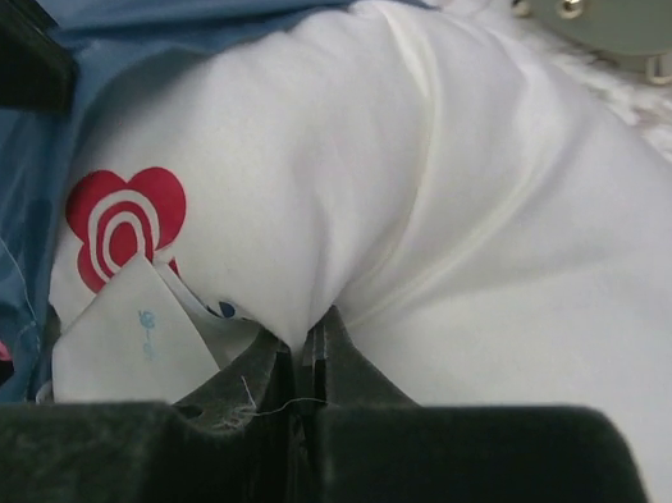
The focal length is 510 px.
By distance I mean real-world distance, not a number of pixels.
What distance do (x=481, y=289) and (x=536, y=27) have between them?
44.5 cm

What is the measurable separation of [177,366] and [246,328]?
2.0 cm

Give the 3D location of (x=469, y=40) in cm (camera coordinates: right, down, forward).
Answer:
(4.6, -7.3, 17.4)

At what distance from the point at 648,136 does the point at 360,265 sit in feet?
1.25

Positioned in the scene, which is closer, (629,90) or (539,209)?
(539,209)

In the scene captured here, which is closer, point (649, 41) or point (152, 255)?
point (152, 255)

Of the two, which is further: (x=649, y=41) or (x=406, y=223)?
(x=649, y=41)

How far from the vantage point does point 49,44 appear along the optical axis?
11.0 centimetres

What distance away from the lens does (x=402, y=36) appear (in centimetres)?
16.3

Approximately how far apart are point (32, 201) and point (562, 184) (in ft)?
0.52

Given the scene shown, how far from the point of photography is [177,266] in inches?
4.70

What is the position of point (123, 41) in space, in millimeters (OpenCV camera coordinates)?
(-52, -52, 122)

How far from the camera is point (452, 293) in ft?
0.49

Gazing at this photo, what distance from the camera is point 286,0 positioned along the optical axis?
155 millimetres

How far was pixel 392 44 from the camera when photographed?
16.0 centimetres

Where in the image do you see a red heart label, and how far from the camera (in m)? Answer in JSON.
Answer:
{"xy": [122, 216], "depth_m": 0.126}

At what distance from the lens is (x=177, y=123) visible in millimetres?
126

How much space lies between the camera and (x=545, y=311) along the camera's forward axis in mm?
150
